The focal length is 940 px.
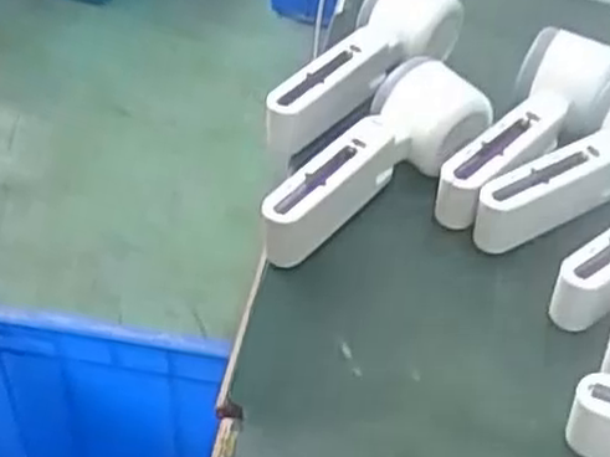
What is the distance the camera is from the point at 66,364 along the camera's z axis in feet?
3.293

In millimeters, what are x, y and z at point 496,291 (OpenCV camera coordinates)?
(106, 35, 521)

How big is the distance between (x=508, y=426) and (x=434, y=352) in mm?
55

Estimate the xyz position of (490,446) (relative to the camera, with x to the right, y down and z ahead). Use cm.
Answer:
(8.9, 10.4, 45.0)

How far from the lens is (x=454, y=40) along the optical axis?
637 mm

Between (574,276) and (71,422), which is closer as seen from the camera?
(574,276)

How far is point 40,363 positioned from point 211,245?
1.842ft

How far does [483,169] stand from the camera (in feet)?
1.761

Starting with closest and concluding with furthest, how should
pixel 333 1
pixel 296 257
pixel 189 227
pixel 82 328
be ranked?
pixel 296 257 < pixel 333 1 < pixel 82 328 < pixel 189 227

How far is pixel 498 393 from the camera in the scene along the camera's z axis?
473mm

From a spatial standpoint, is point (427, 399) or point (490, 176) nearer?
point (427, 399)

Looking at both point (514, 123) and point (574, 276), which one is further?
point (514, 123)

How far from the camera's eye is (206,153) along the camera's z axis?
1513mm

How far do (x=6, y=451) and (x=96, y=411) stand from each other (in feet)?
0.516

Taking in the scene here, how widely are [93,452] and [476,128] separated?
737 mm

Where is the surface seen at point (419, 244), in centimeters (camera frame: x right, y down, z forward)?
(6.7, 0.9, 54.8)

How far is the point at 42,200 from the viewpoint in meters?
1.597

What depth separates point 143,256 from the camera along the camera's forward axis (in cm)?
155.8

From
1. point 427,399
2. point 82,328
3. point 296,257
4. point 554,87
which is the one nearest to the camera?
point 427,399

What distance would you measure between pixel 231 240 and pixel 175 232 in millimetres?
94

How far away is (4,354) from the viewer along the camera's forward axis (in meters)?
0.997

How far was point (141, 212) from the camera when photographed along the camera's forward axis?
5.069 ft

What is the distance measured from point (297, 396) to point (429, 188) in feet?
0.543
